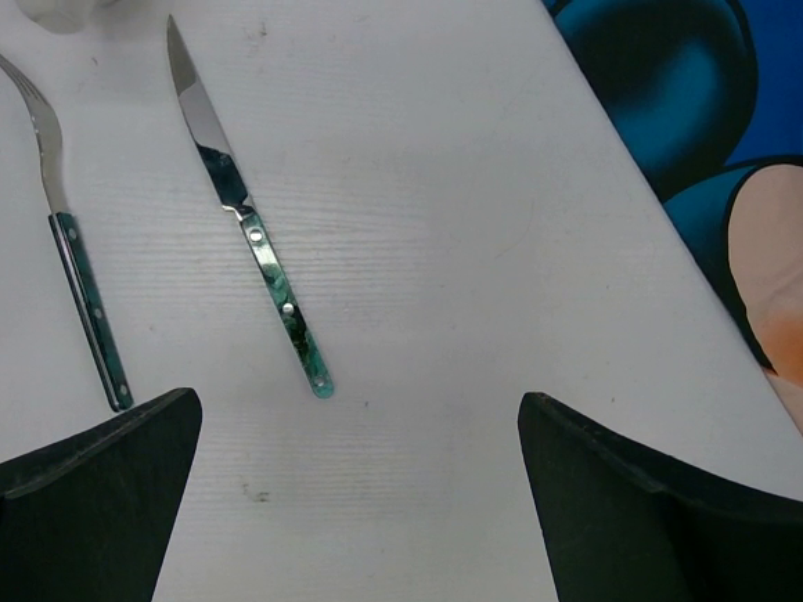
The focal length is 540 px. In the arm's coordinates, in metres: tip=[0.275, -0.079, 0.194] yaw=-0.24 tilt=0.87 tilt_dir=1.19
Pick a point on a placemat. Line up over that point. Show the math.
Placemat: at (759, 166)
Going straight down, the gripper lands at: (323, 364)
Offset right in the picture ≈ 0.287 m
Offset up in the picture ≈ 0.129 m
Picture right, in the arm's axes = (cos(yaw), sin(yaw)) = (cos(-0.24), sin(-0.24)) = (0.971, -0.238)
Picture up, in the arm's axes = (-sin(yaw), cos(yaw)) = (0.238, 0.971)
Move = offset right * picture right + offset up * picture up = 0.287 * (0.971, -0.238) + 0.129 * (0.238, 0.971) = (0.309, 0.057) m
Goal = tip + move = (0.275, -0.079) + (0.309, 0.057) = (0.584, -0.022) m
Distance to move = sqrt(0.309^2 + 0.057^2) = 0.314 m
Lined up to begin with (within 0.02 m)? 0.314 >= 0.02, so no
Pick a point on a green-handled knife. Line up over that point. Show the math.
Green-handled knife: at (254, 235)
Going straight down, the gripper lands at: (323, 364)
Offset right in the picture ≈ -0.041 m
Offset up in the picture ≈ 0.074 m
Picture right, in the arm's axes = (cos(yaw), sin(yaw)) = (cos(-0.24), sin(-0.24)) = (0.971, -0.238)
Picture up, in the arm's axes = (-sin(yaw), cos(yaw)) = (0.238, 0.971)
Move = offset right * picture right + offset up * picture up = -0.041 * (0.971, -0.238) + 0.074 * (0.238, 0.971) = (-0.022, 0.082) m
Goal = tip + move = (0.275, -0.079) + (-0.022, 0.082) = (0.253, 0.003) m
Distance to move = sqrt((-0.022)^2 + 0.082^2) = 0.085 m
Lined up to begin with (within 0.02 m)? 0.085 >= 0.02, so no
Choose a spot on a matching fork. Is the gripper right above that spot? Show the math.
Matching fork: at (74, 263)
Going straight down, the gripper lands at: (323, 364)
Offset right in the picture ≈ -0.137 m
Offset up in the picture ≈ 0.056 m
Picture right, in the arm's axes = (cos(yaw), sin(yaw)) = (cos(-0.24), sin(-0.24)) = (0.971, -0.238)
Picture up, in the arm's axes = (-sin(yaw), cos(yaw)) = (0.238, 0.971)
Move = offset right * picture right + offset up * picture up = -0.137 * (0.971, -0.238) + 0.056 * (0.238, 0.971) = (-0.120, 0.087) m
Goal = tip + move = (0.275, -0.079) + (-0.120, 0.087) = (0.155, 0.008) m
Distance to move = sqrt((-0.120)^2 + 0.087^2) = 0.148 m
Lined up (within 0.02 m)? 0.148 >= 0.02, so no
